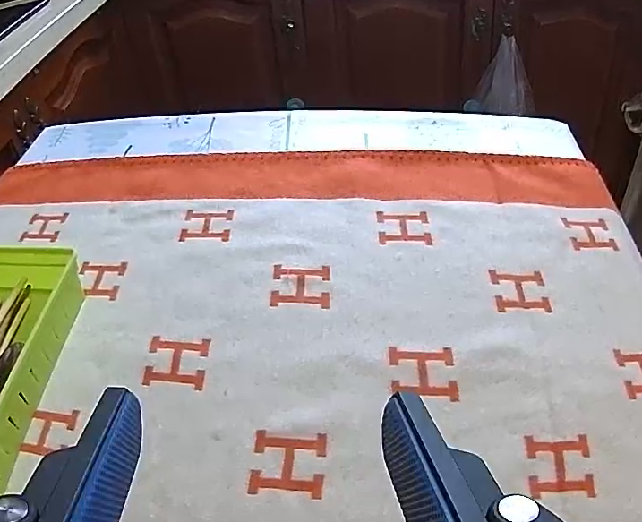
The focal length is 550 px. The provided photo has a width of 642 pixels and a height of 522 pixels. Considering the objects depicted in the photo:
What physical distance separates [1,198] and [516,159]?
22.46 inches

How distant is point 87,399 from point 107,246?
16.5cm

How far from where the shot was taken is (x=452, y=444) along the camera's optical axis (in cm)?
33.1

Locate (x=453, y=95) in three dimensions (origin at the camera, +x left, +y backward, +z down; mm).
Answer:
(-279, -1078, -340)

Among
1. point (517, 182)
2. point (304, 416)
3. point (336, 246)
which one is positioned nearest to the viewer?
point (304, 416)

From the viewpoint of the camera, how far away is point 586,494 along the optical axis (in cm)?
29.7

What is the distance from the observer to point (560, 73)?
101.3cm

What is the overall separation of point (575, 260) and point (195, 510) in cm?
36.0

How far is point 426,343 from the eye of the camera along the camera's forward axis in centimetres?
38.9

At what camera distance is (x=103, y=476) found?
0.090 meters

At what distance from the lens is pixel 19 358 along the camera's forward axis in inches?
13.09

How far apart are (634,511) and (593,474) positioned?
40 mm

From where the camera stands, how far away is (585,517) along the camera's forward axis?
11.25 inches

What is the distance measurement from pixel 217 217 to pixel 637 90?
38.97 inches

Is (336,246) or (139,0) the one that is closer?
(336,246)

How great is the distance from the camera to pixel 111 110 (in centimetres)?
97.0

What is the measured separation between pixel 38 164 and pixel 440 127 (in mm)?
472

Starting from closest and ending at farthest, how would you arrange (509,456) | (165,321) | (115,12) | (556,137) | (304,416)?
1. (509,456)
2. (304,416)
3. (165,321)
4. (556,137)
5. (115,12)

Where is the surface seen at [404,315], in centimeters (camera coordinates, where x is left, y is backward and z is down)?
(-6.3, -40.9, 4.1)

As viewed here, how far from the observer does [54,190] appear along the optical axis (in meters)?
0.550

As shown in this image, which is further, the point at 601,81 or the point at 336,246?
the point at 601,81

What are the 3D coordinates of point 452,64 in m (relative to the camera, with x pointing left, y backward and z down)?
(-0.270, -1.030, -0.392)

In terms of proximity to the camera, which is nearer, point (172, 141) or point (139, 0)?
point (172, 141)
